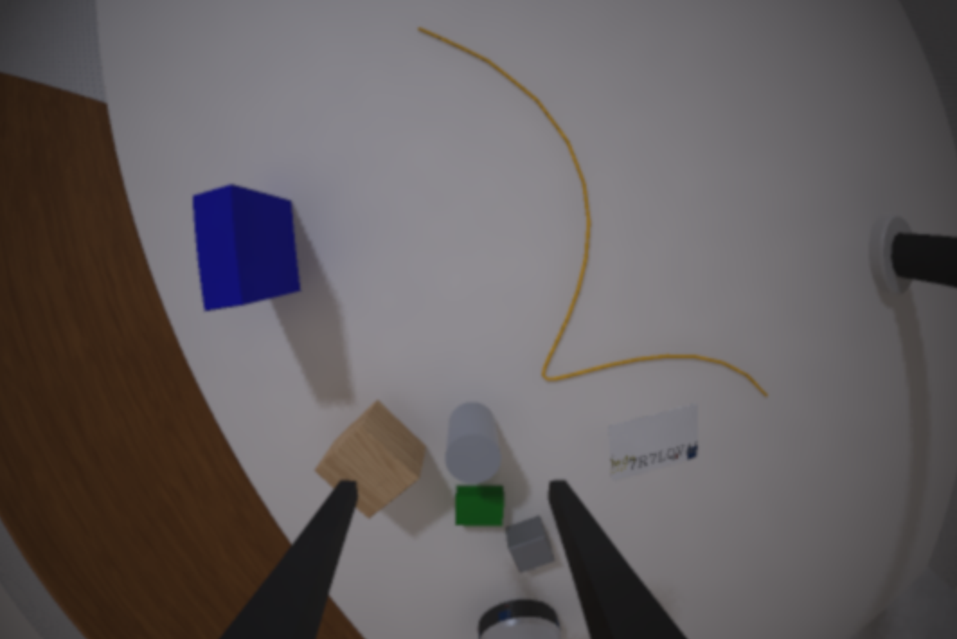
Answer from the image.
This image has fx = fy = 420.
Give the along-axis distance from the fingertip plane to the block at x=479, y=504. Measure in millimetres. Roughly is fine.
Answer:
146 millimetres.
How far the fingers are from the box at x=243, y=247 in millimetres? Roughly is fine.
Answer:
179 millimetres.
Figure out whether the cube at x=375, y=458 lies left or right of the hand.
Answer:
Left.
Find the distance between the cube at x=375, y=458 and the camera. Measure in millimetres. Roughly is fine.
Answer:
273 millimetres.
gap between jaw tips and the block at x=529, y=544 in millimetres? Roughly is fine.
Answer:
204 millimetres.
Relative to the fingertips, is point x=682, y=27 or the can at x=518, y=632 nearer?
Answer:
The can at x=518, y=632.
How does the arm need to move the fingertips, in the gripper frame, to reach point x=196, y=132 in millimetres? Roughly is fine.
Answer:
Left by 218 millimetres, up by 199 millimetres, forward by 183 millimetres.
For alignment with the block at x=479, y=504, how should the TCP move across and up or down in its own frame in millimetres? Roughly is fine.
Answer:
Right by 21 millimetres, down by 113 millimetres.
